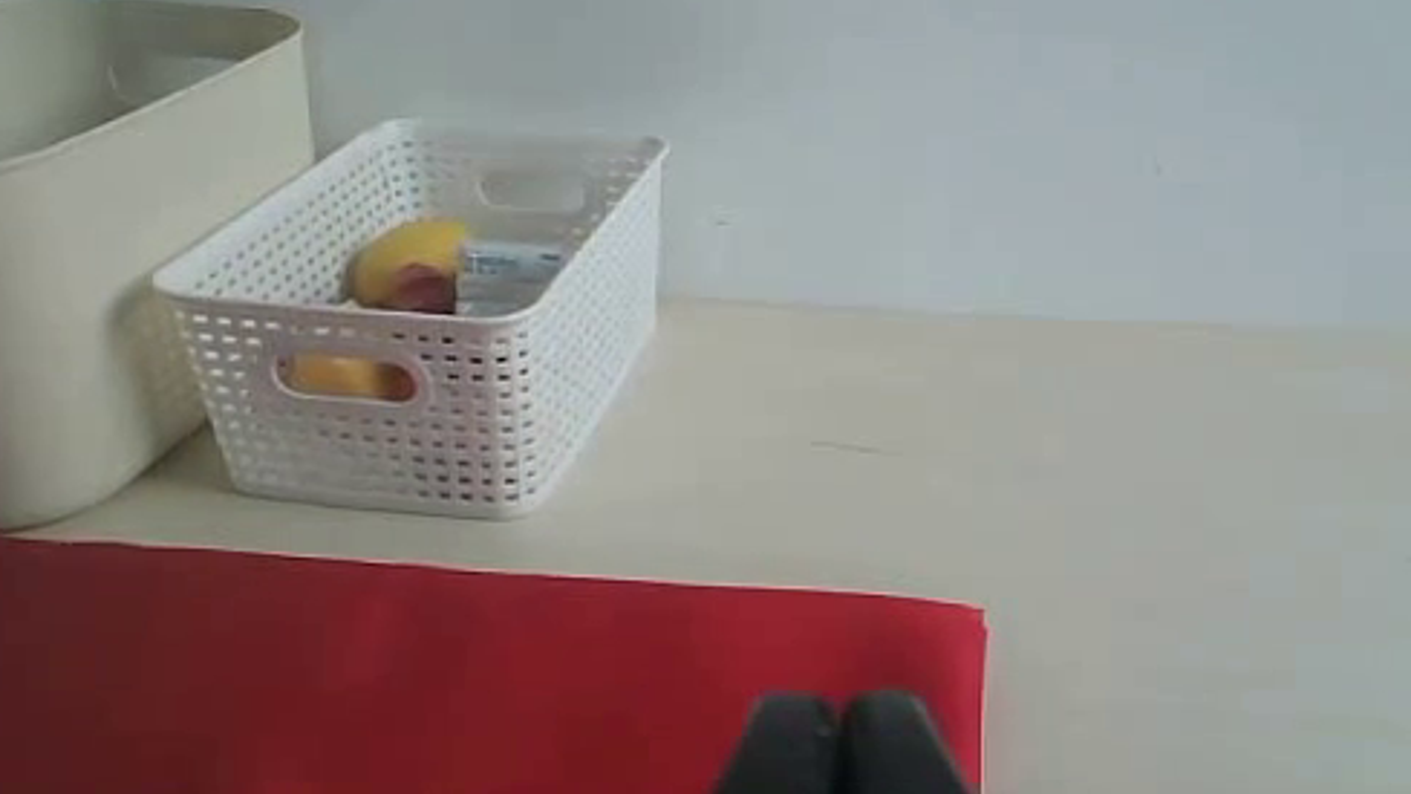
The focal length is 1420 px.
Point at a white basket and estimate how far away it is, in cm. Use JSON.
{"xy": [517, 388], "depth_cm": 51.8}
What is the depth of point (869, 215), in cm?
69.2
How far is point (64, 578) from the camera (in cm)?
48.7
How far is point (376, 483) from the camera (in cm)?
54.6
